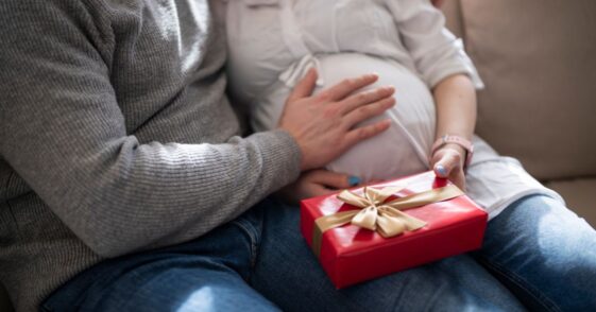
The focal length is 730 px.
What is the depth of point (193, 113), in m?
1.17
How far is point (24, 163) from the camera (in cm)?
95.9
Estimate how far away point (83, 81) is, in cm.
96.9
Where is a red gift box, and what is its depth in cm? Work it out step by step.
Pixel: (398, 249)
Opposite edges: (311, 245), (486, 218)
Apparent size = √((486 - 311)² + (245 - 218)²) = 177 px
Actual size ≈ 25.0 cm
Distance = focal length × actual size / apparent size = 730 × 25.0 / 177 = 103.1 cm
